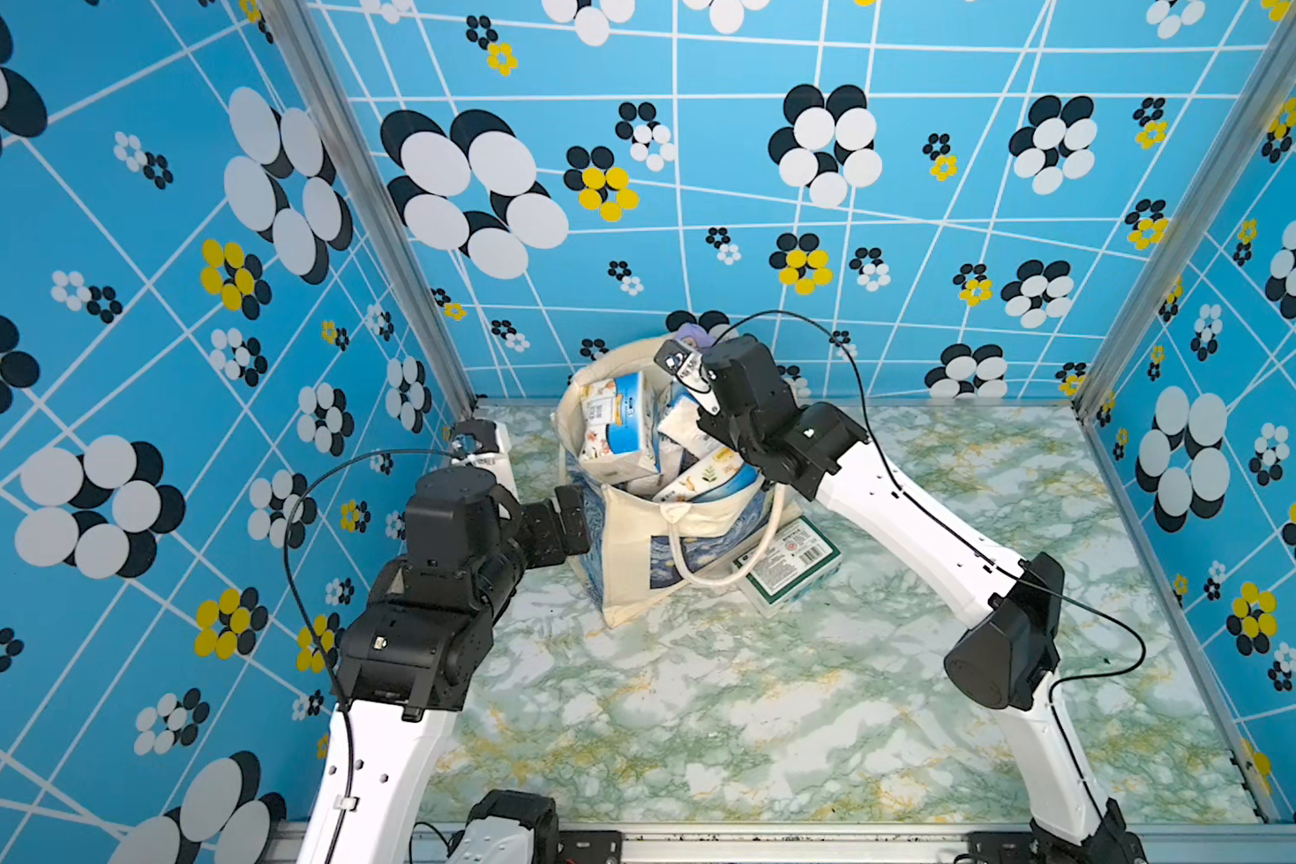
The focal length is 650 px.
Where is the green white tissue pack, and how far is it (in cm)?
(802, 554), 95.4 cm
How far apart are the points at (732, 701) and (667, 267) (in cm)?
67.6
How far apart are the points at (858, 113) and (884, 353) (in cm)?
43.3
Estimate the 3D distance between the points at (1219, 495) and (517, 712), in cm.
103.3
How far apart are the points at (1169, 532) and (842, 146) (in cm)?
78.9
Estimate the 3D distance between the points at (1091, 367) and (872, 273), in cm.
47.0
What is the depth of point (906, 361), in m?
1.209
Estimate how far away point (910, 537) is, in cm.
55.5
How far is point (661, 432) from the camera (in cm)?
87.2
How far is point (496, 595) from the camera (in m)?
0.514
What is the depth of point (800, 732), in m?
0.849
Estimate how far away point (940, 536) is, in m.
0.548
